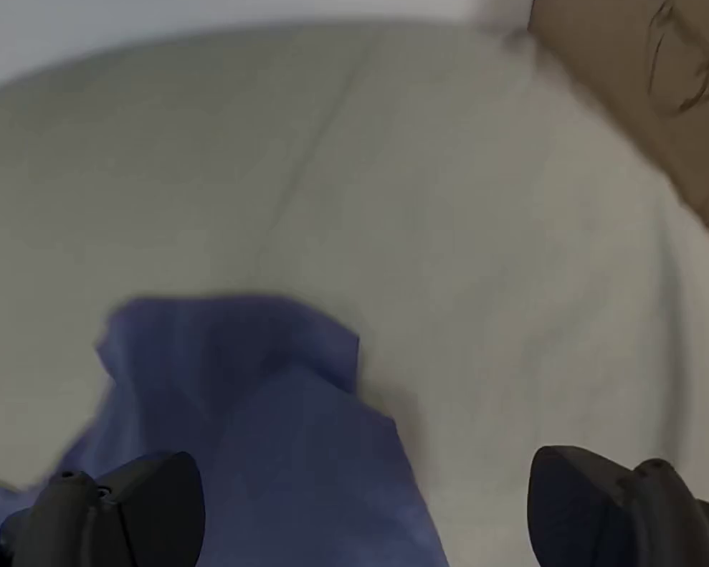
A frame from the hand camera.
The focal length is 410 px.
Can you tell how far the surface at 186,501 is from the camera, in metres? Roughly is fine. I'd estimate 0.10 m.
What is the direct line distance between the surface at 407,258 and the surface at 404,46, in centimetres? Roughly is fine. It comes to 42 cm.
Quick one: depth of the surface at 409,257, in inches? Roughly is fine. Close to 10 in.
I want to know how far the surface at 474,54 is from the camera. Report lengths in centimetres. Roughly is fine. About 51 cm.
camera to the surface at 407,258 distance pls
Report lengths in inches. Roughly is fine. About 10 in from the camera.
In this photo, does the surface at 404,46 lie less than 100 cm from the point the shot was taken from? Yes.
